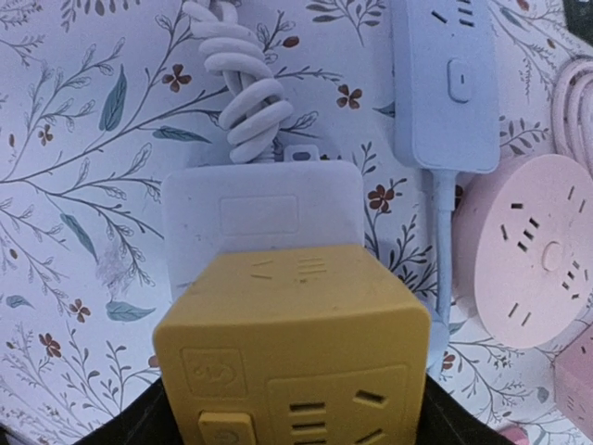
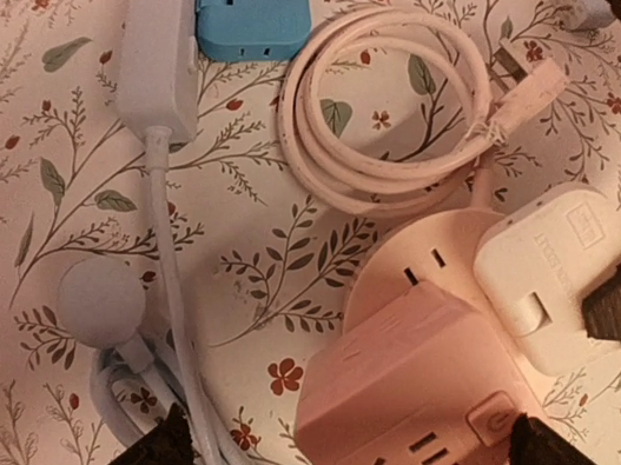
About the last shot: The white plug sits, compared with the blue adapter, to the left in the photo.
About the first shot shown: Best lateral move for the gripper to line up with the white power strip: left.
